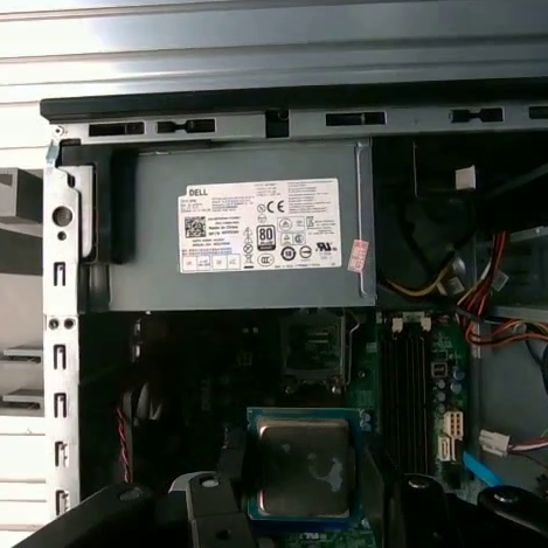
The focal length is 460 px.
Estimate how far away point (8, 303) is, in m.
0.385
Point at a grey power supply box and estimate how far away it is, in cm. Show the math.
Pixel: (244, 226)
Edge pixels: (135, 227), (372, 223)
Span in pixels = √((372 − 135)² + (227 − 223)²) = 237 px
Physical span ≈ 11.4 cm
Distance = focal length × physical span ÷ span in pixels = 460 × 11.4 ÷ 237 = 22.1 cm
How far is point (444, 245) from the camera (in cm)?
36.5
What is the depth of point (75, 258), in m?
0.212
